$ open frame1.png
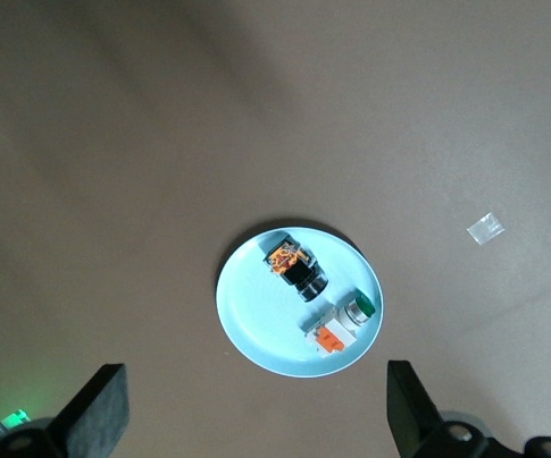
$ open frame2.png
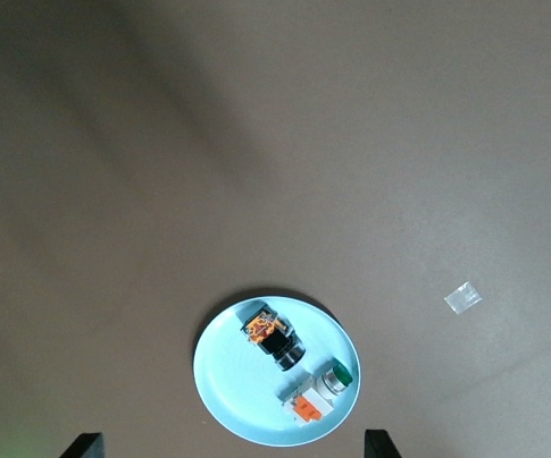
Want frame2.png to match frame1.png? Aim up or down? down
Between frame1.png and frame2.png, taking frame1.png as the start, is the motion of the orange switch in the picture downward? yes
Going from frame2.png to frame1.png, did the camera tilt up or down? down
